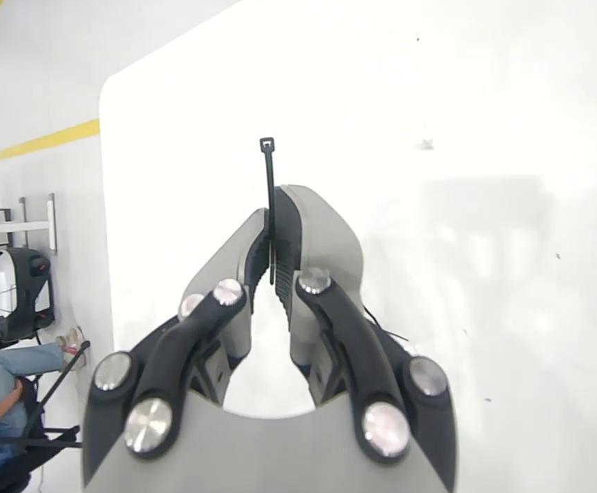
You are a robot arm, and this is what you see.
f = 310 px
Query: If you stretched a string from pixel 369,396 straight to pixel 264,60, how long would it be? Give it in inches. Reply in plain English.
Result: They're about 12.6 in apart.
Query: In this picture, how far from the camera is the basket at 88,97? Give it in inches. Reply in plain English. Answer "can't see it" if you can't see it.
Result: can't see it
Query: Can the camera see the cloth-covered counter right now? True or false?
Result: False.
